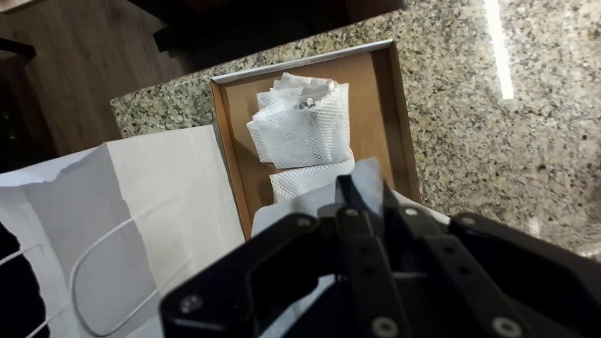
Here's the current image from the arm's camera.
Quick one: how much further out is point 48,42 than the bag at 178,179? 108.9cm
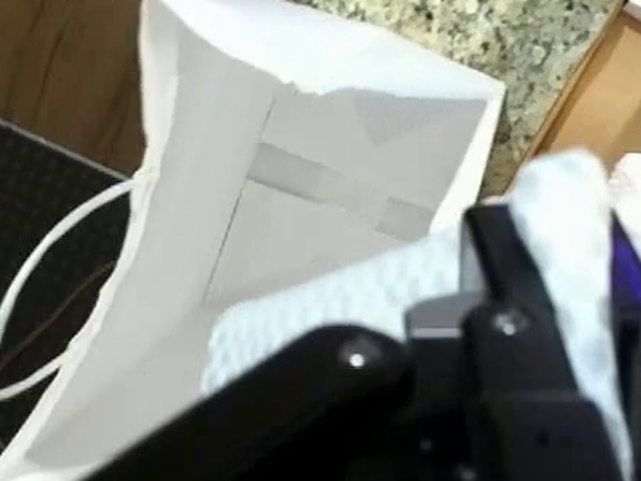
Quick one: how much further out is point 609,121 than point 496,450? 62.3cm
